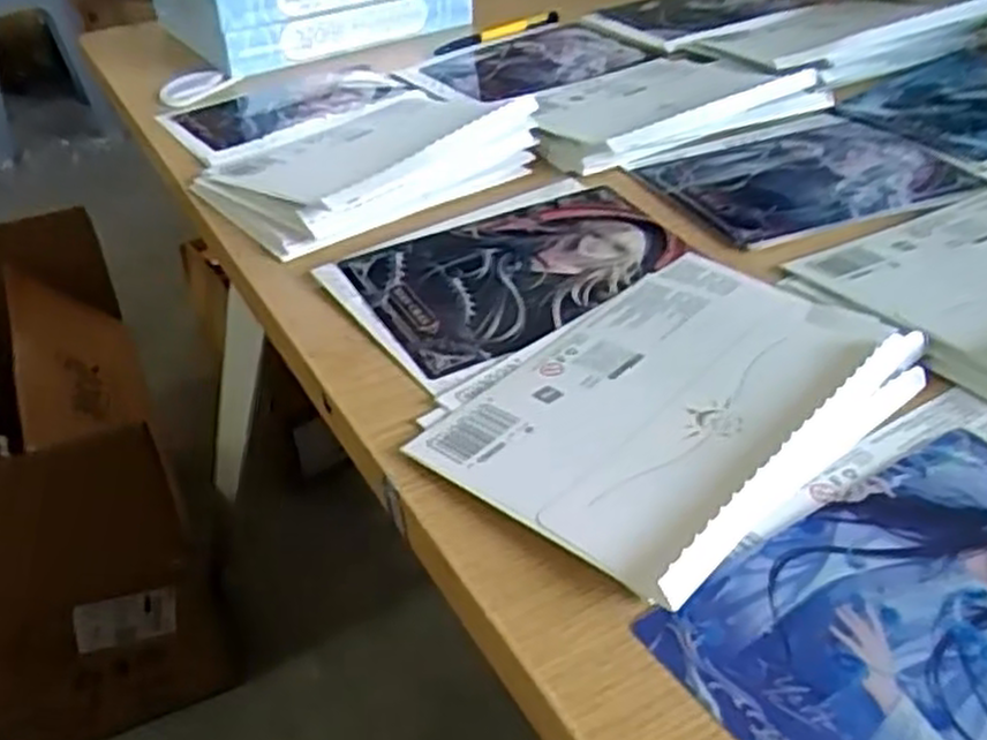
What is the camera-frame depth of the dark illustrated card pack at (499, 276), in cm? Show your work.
Opposite edges: (312, 274), (685, 246)
Actual span parallel to the image plane ≈ 19.6 cm
Span in the image = √((685 − 312)² + (274 − 246)²) = 374 px
Focal length ≈ 890 px
Distance from the camera = focal length × actual span / span in the image = 890 × 19.6 / 374 = 46.6 cm
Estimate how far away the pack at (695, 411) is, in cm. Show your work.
Opposite edges: (404, 450), (924, 340)
Actual span parallel to the image plane ≈ 22.2 cm
Span in the image = √((924 − 404)² + (450 − 340)²) = 532 px
Distance from the camera = focal length × actual span / span in the image = 890 × 22.2 / 532 = 37.1 cm
